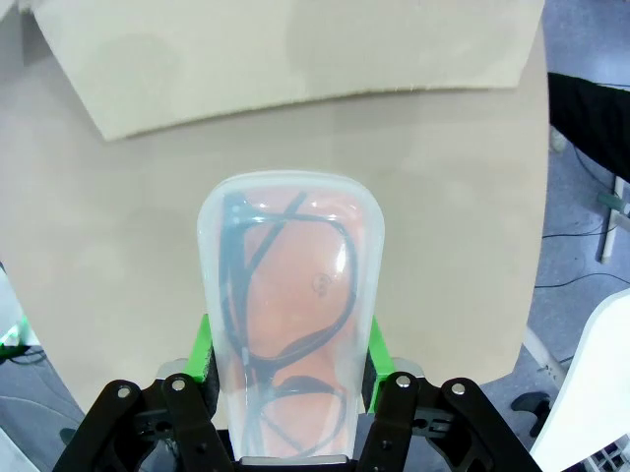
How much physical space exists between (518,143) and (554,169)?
48.36 inches

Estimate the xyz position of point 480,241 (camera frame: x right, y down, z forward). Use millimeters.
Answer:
(161, -1, 322)

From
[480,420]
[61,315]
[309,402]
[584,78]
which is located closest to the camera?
[480,420]

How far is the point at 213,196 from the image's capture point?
11.6cm

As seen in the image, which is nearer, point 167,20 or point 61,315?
point 167,20

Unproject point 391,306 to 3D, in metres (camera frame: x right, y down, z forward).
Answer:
(0.075, 0.063, 0.343)

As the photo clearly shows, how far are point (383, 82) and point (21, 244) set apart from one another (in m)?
0.388

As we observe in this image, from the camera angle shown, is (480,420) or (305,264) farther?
(305,264)

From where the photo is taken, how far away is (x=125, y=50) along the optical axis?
179 mm

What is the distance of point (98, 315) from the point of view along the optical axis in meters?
0.328

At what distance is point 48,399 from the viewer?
142.7 centimetres

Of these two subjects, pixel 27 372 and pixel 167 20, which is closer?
pixel 167 20

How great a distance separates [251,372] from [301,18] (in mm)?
191

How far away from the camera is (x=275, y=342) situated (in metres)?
0.128

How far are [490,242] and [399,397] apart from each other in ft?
0.890

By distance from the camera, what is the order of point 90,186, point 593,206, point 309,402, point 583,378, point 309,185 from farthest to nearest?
point 593,206 → point 583,378 → point 90,186 → point 309,402 → point 309,185

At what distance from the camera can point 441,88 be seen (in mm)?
264

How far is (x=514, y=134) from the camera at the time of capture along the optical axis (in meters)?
0.281

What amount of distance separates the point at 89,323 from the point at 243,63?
314mm

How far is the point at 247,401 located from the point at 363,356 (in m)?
0.052

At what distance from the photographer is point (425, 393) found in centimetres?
10.3

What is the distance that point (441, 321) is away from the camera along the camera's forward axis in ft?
1.166

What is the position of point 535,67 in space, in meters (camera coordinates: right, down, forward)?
(0.203, -0.162, 0.255)
